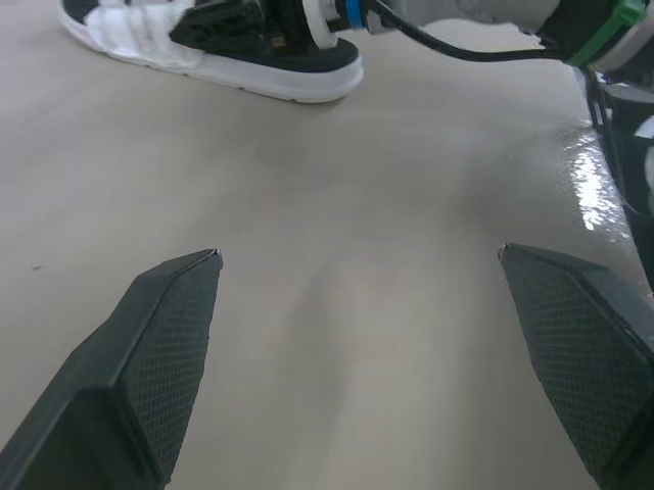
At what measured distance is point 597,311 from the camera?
6.5 centimetres

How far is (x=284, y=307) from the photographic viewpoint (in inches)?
6.86

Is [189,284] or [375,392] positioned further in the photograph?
[375,392]

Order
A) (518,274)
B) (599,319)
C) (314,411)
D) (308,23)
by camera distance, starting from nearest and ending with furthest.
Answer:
1. (599,319)
2. (518,274)
3. (314,411)
4. (308,23)

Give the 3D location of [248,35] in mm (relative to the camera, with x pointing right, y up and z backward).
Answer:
(-49, 130, -245)

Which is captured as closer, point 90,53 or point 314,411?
point 314,411

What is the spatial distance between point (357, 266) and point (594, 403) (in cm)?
13.6

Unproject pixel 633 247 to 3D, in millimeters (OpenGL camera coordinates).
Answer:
(171, -1, -221)

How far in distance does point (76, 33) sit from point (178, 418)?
0.34m

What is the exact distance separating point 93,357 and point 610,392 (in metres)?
0.08

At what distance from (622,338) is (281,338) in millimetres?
123

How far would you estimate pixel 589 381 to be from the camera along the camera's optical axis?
6.7cm

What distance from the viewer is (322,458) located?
134 millimetres

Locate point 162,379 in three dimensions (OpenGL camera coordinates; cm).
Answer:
(-2.8, -2.2, -6.6)

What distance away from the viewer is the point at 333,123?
0.27 meters

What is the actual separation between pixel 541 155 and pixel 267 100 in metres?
0.19

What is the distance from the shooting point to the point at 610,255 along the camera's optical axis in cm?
21.6

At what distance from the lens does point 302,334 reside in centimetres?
16.7

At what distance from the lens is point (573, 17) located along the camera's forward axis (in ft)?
0.67

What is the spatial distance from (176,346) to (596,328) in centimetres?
7.2

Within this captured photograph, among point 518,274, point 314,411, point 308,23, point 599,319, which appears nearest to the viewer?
point 599,319

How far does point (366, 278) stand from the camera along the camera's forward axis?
194mm

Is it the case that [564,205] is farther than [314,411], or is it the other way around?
[564,205]
